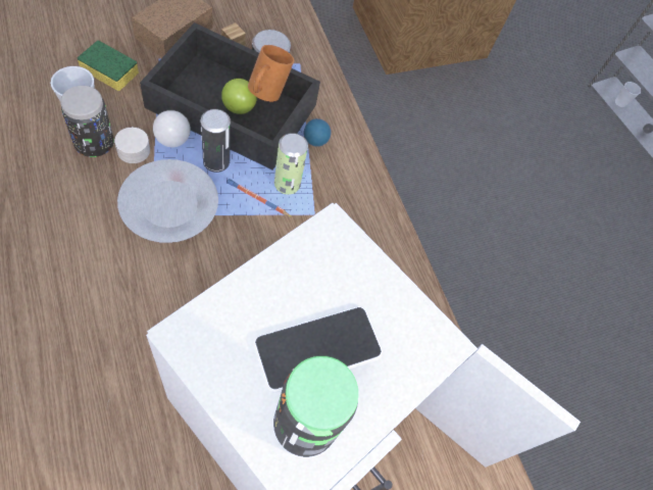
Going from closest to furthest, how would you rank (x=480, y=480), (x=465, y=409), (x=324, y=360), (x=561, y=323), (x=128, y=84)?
(x=324, y=360) < (x=465, y=409) < (x=480, y=480) < (x=128, y=84) < (x=561, y=323)

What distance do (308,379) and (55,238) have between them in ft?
2.329

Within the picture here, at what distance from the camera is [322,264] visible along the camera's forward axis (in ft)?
2.639

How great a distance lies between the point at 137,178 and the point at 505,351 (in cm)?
145.4

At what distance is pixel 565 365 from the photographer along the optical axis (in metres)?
2.116

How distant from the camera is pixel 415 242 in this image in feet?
3.929

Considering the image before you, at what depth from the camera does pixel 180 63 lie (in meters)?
1.287

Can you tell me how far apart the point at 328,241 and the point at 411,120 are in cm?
183.1

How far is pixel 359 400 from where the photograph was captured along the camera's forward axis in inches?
28.58

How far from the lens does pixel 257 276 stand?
783 mm

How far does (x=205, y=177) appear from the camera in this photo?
1178 mm

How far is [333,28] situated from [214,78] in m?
1.571

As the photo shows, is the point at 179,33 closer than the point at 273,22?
Yes

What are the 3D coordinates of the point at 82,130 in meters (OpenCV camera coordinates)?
(-0.444, -0.208, 1.104)

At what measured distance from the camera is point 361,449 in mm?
699

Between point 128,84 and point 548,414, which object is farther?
point 128,84

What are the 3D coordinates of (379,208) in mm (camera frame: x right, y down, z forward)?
(106, -73, 1223)
